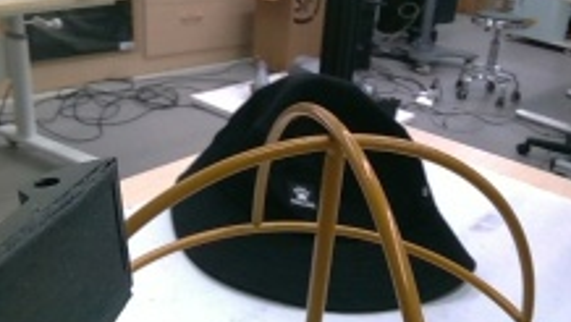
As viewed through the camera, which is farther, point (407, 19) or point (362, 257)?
point (407, 19)

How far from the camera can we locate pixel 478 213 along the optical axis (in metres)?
0.655

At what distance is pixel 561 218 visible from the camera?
2.152ft

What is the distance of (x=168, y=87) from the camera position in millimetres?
3065

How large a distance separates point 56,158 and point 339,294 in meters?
1.849

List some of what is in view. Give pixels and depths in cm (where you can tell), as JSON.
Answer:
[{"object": "hat", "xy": [307, 210]}, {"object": "stand", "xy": [399, 270], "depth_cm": 11.6}]

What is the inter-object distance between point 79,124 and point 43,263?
2585 millimetres

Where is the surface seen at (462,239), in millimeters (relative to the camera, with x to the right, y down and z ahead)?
(191, 85, 599)

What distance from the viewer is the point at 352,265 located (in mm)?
529

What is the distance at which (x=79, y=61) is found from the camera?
2.890 meters

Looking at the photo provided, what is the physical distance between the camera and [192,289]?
49.5 centimetres

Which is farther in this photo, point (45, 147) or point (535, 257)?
point (45, 147)

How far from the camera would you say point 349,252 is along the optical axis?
548 millimetres

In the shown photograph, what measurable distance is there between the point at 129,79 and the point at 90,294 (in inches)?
124.00

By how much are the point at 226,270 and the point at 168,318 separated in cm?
7.1

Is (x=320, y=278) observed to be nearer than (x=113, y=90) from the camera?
Yes

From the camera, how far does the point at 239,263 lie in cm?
52.2

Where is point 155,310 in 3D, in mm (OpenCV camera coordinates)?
(-102, 119, 467)
